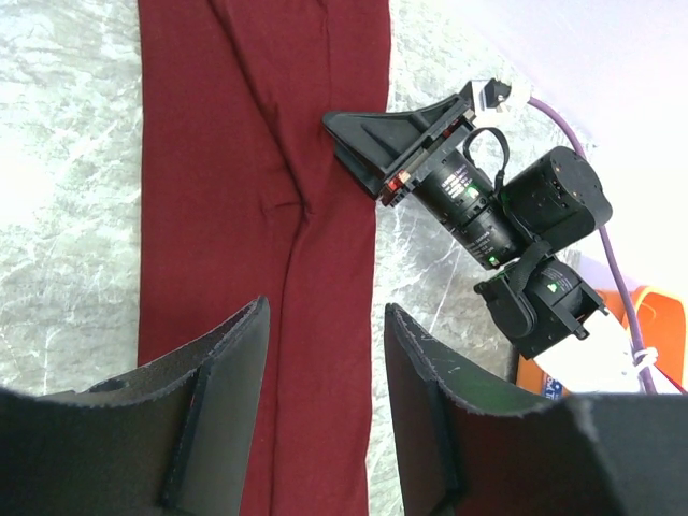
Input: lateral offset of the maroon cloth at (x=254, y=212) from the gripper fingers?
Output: left: 7.5 centimetres
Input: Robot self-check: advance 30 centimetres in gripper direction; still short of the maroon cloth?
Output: no
